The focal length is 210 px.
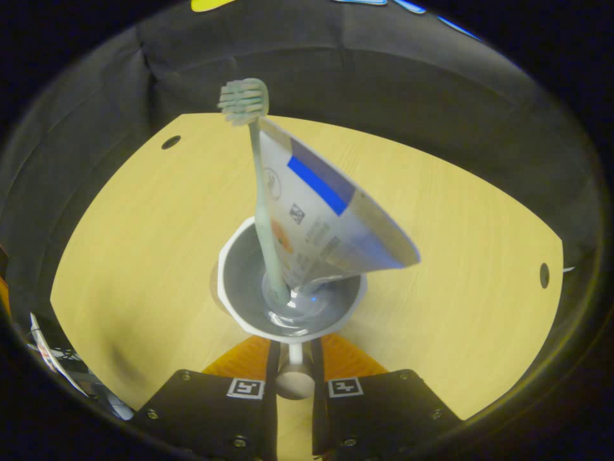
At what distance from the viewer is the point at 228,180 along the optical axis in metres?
0.297

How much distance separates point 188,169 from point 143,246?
0.571ft

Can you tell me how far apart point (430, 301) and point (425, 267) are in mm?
43

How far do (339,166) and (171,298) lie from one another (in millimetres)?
305

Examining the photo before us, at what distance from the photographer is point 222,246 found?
0.237 m

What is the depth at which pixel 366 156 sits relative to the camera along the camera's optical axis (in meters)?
0.308

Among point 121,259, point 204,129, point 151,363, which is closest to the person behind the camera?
point 151,363

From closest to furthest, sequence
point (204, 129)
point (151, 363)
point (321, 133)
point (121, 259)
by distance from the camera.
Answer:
point (151, 363)
point (121, 259)
point (321, 133)
point (204, 129)

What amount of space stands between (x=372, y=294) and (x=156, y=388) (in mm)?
302

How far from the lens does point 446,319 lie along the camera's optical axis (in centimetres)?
16.9

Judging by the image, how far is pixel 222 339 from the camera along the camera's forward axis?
0.179 meters

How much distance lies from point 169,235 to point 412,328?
0.327 m

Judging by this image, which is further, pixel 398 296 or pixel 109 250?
pixel 109 250

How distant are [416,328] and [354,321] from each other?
0.221ft

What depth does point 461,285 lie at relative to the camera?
18.7 cm

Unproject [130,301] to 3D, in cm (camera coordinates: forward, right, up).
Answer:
(19.9, -24.6, -10.6)

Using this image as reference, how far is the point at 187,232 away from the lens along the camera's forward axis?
0.252m

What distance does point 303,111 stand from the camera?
42.4 centimetres

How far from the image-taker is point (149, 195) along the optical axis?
0.301 metres

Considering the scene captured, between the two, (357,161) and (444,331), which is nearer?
(444,331)

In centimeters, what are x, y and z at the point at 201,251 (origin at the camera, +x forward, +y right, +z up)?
(23.5, -13.0, -2.7)

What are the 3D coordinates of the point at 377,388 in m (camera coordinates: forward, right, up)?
(0.058, 0.031, -0.071)

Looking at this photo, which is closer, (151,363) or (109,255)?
(151,363)
